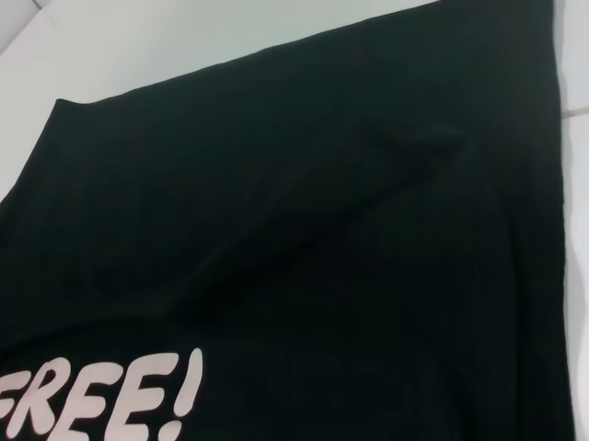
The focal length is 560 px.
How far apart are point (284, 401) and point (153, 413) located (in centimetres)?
7.6

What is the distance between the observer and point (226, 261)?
33.8 centimetres

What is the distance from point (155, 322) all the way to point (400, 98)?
0.709 ft

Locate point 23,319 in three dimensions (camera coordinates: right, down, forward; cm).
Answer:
(-19.8, 6.9, 40.4)

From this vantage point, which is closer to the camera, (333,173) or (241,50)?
(333,173)

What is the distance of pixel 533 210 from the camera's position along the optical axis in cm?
27.5

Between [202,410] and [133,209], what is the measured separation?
0.202 meters

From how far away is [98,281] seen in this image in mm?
394

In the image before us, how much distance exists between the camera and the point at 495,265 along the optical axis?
263 millimetres

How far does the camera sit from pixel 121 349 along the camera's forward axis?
339mm

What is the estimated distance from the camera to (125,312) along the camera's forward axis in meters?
0.355

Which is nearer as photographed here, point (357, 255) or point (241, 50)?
point (357, 255)

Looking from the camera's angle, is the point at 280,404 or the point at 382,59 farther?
the point at 382,59

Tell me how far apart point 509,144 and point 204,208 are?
205 millimetres

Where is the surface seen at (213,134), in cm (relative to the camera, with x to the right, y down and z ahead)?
(-7.0, -7.2, 45.5)

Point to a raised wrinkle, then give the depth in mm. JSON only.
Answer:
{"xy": [414, 151], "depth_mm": 334}

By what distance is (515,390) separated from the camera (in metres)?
0.225

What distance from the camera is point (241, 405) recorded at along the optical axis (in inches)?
10.78
